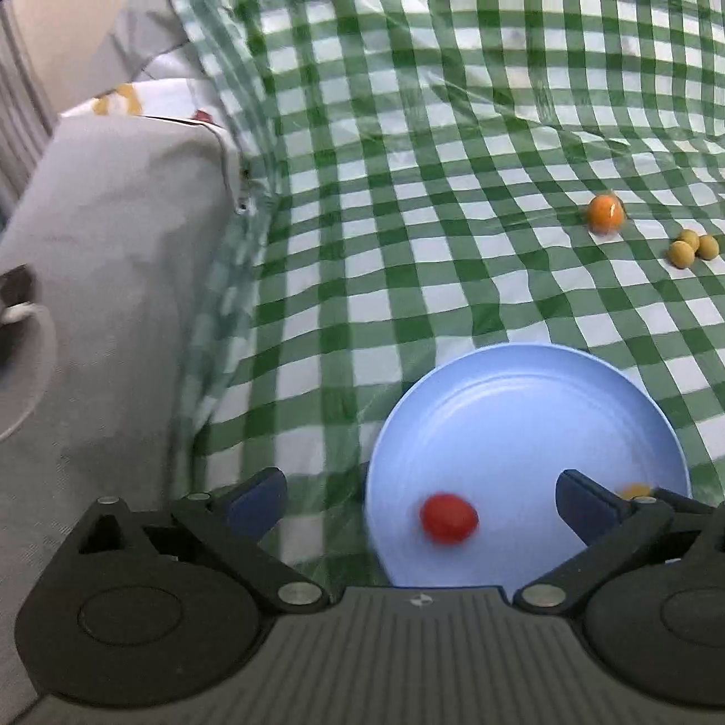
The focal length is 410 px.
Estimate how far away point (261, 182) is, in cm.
39.4
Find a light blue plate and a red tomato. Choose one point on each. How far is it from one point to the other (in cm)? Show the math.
Light blue plate: at (525, 407), depth ≈ 26.6 cm
Red tomato: at (448, 516), depth ≈ 21.2 cm
Gap across the image ≈ 7.6 cm
Depth gap = 26.6 - 21.2 = 5.4 cm
Distance = √(gap across the image² + depth gap²) = √(7.6² + 5.4²) = 9.3 cm
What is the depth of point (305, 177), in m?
0.443
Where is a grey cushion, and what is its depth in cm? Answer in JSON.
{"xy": [101, 268], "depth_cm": 20.2}
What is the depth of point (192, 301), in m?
0.292
